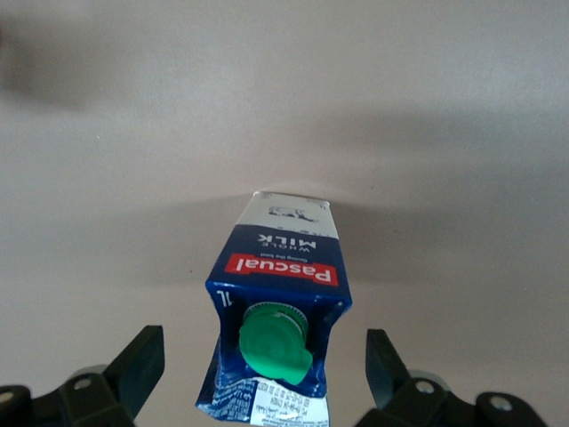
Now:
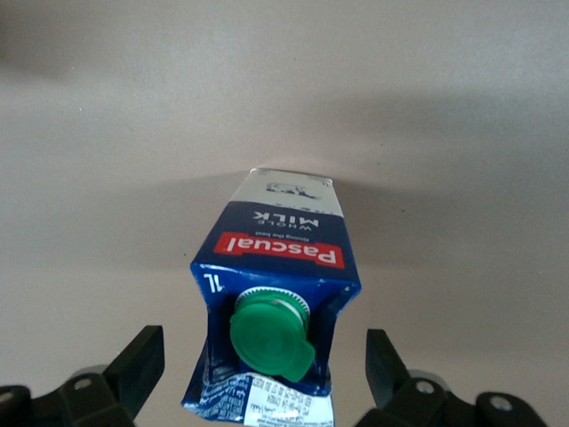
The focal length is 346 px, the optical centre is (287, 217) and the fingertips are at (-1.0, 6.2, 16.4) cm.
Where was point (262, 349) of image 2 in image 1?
[267, 356]
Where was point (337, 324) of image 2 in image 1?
[331, 335]
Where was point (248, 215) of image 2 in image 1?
[253, 238]
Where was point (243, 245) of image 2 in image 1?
[250, 265]
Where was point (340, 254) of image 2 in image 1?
[334, 273]
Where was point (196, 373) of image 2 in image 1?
[208, 377]
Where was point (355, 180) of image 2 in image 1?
[350, 202]
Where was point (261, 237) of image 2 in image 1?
[266, 258]
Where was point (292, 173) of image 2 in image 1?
[292, 197]
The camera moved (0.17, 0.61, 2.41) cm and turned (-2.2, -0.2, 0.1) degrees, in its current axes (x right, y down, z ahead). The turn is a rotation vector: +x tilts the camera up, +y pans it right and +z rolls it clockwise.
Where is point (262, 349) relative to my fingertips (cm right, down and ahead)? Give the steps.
Match in image 1: (267, 356)
Lens distortion: small
Without the rotation = (267, 356) rotated by (2.2, 0.2, -0.1) degrees = (269, 341)
Shift in y = 341 − 349 = -8 px, too small to triangulate
Estimated depth ≈ 12.8 cm
Right of the camera = (x − centre x) × depth ÷ focal length = (262 − 287) × 12.8 ÷ 346 = -0.9 cm
Down from the camera = (y − centre y) × depth ÷ focal length = (349 − 217) × 12.8 ÷ 346 = 4.9 cm
Offset = (right, down, depth) − fingertips = (-0.9, 4.9, 12.8) − (-1.0, 6.2, 16.4) = (0.1, -1.3, -3.6) cm
Would closing now pinch that exact spot? maybe
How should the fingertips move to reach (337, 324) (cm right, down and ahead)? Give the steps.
Match in image 1: (331, 335)
Lens distortion: small
Without the rotation = (331, 335) rotated by (2.2, 0.2, -0.1) degrees = (332, 320)
Shift in x = 332 − 337 = -5 px, too small to triangulate
Estimated depth ≈ 36.5 cm
Right of the camera = (x − centre x) × depth ÷ focal length = (337 − 287) × 36.5 ÷ 346 = 5.3 cm
Down from the camera = (y − centre y) × depth ÷ focal length = (324 − 217) × 36.5 ÷ 346 = 11.3 cm
Offset = (right, down, depth) − fingertips = (5.3, 11.3, 36.5) − (-1.0, 6.2, 16.4) = (6.3, 5.1, 20.1) cm
Would closing now pinch that exact spot? no
